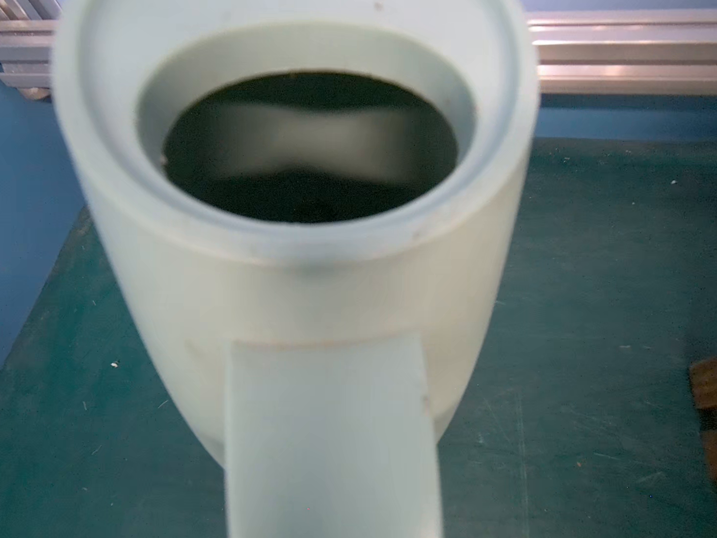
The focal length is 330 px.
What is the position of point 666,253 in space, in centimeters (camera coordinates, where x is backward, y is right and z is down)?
(-22.6, 20.6, -0.9)

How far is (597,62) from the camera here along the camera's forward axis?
223 mm

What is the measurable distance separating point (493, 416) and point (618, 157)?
215mm

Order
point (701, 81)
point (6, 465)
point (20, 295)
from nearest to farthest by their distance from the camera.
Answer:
point (6, 465)
point (701, 81)
point (20, 295)

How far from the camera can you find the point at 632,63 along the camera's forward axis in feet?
0.72

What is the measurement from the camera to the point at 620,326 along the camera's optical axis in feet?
0.68

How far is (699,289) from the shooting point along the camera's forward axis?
213 mm

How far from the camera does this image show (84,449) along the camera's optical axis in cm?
19.0

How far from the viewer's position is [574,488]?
170mm

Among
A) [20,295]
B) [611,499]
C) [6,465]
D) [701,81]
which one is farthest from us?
[20,295]

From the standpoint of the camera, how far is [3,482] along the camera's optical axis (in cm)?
18.4

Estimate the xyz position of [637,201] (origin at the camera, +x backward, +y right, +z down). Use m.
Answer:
(-0.245, 0.202, -0.046)

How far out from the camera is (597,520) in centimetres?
16.4

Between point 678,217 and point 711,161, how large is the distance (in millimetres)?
60

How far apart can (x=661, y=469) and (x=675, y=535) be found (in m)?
0.03

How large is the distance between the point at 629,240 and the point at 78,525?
38.0cm

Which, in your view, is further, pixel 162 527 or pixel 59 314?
pixel 59 314

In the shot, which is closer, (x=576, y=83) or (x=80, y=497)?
(x=80, y=497)

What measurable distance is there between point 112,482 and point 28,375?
3.83 inches

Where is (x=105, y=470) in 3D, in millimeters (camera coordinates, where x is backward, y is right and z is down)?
(-184, -149, 111)

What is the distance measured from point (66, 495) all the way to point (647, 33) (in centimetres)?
43.6

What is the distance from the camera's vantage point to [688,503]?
0.17m

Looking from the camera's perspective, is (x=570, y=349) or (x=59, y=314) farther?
(x=59, y=314)
